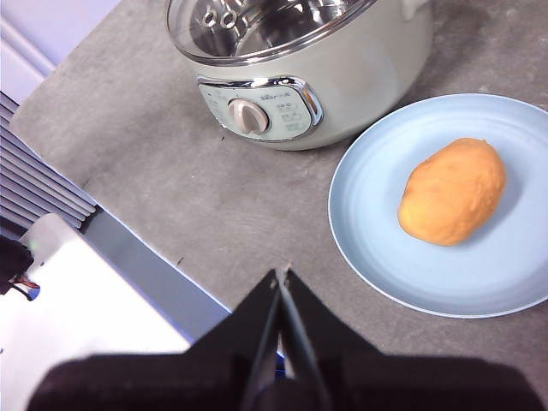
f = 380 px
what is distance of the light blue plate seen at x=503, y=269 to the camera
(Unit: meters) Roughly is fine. 0.29 m
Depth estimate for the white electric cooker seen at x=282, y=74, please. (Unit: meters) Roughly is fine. 0.31 m
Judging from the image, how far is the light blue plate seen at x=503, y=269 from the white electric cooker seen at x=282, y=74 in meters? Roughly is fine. 0.22 m
